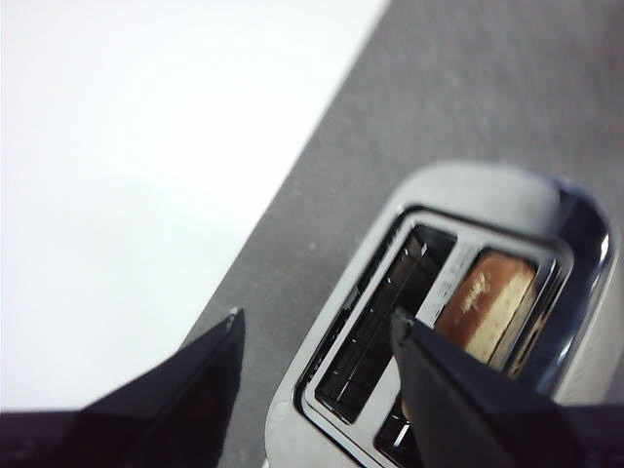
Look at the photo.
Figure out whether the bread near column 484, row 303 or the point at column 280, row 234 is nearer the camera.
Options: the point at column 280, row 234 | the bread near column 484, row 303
the bread near column 484, row 303
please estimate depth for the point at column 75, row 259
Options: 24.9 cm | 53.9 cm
53.9 cm
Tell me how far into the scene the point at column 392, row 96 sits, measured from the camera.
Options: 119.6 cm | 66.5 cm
66.5 cm
